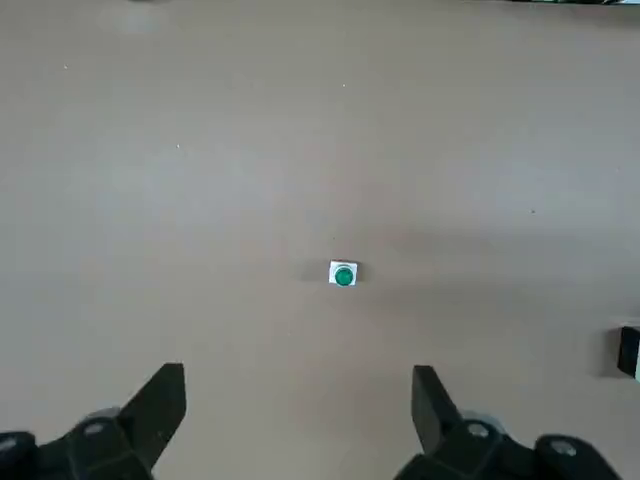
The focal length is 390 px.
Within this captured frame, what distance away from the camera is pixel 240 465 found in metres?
0.62

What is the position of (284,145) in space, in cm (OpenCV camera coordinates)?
(-5.5, -14.8, 57.2)

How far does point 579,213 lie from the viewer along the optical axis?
1.888 ft

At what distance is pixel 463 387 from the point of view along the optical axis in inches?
23.67

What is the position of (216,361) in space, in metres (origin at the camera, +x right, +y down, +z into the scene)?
(-0.164, 0.181, 0.603)

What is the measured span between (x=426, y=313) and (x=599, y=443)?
0.35 meters

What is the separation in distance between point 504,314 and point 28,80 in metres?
0.79

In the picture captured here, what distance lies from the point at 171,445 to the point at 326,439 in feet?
0.81

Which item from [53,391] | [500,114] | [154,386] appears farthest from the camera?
[53,391]

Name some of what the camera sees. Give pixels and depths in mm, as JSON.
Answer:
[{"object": "green button switch", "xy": [343, 275], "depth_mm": 527}]

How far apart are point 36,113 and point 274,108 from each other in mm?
355

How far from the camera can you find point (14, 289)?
596 mm

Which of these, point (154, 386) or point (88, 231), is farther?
point (88, 231)

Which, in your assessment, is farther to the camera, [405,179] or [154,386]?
[405,179]

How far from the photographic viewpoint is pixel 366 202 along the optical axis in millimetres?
579

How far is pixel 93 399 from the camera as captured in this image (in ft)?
2.00

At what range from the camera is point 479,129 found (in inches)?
22.30

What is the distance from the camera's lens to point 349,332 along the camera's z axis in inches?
23.48
